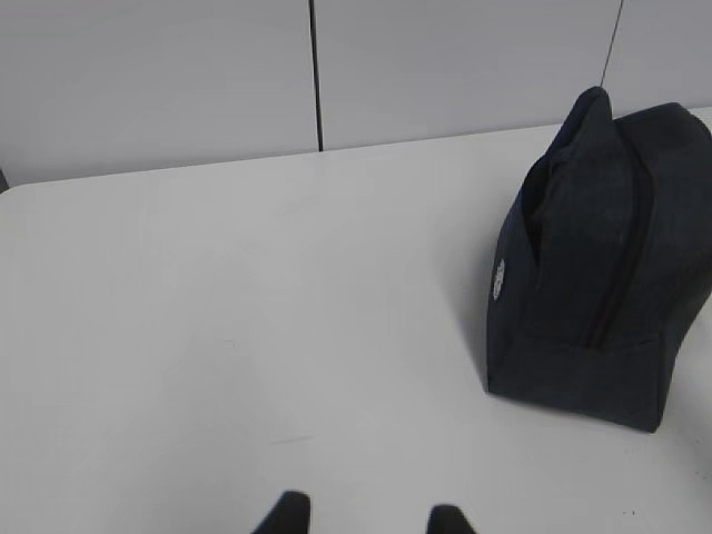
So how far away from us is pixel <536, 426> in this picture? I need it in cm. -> 41.6 cm
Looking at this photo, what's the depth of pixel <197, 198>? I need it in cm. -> 66.4 cm
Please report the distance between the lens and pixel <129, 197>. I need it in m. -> 0.674 m
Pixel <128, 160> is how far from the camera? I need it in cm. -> 71.8 cm
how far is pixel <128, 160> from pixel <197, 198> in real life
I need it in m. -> 0.130 m
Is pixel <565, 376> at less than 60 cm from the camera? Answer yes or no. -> yes
